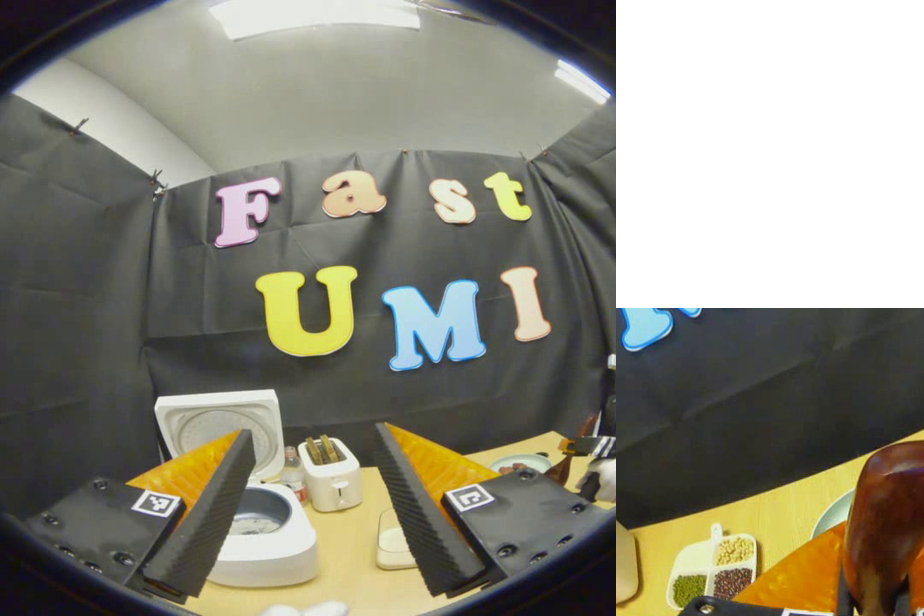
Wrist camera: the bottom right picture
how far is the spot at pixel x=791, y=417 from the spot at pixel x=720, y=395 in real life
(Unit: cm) around 14.6 cm
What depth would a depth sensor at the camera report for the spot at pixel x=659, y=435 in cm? around 66.0 cm
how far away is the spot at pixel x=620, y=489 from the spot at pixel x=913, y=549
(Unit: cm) around 76.3 cm
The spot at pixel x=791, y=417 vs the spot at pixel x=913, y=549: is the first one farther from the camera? yes
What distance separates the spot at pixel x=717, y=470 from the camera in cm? around 69.1 cm
